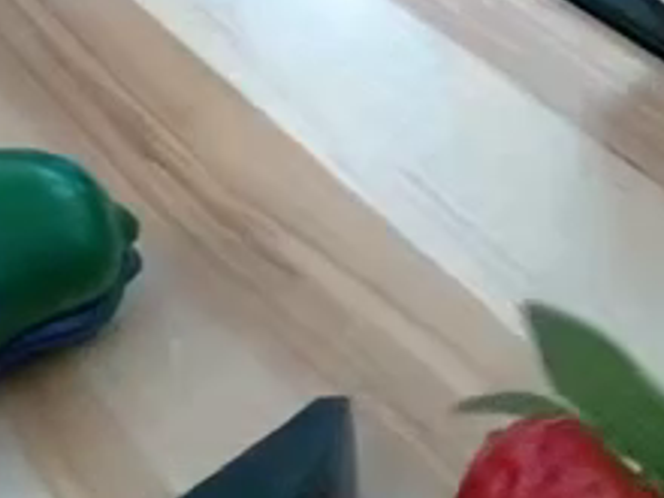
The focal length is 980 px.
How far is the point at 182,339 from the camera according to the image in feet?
0.427

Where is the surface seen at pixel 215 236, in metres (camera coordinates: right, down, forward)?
(-0.016, -0.002, 0.141)

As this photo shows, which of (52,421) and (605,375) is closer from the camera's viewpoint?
(605,375)

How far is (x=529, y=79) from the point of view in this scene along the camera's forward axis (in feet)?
0.512

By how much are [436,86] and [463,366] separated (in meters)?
0.053

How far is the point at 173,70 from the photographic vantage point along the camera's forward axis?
0.164 meters

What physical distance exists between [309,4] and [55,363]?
7.8 cm

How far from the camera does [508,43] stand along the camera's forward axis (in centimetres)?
16.2

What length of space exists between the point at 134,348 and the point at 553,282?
56 mm

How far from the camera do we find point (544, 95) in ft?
0.505

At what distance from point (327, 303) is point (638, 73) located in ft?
0.217

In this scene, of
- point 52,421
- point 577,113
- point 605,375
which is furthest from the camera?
point 577,113

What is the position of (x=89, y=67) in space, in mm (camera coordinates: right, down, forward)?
(-39, -30, 166)

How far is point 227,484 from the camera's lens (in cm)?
8.4

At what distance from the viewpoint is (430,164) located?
146 millimetres

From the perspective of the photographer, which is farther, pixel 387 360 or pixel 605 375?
pixel 387 360

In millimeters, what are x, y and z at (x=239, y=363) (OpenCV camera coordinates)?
(-11, 15, 127)

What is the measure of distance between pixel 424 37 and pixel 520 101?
22mm

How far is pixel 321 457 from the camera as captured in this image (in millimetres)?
90

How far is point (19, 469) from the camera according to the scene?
120 mm

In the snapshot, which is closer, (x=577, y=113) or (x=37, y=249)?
(x=37, y=249)

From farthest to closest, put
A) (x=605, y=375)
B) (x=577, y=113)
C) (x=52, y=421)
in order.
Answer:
(x=577, y=113) → (x=52, y=421) → (x=605, y=375)

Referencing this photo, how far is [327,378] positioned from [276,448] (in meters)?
0.032
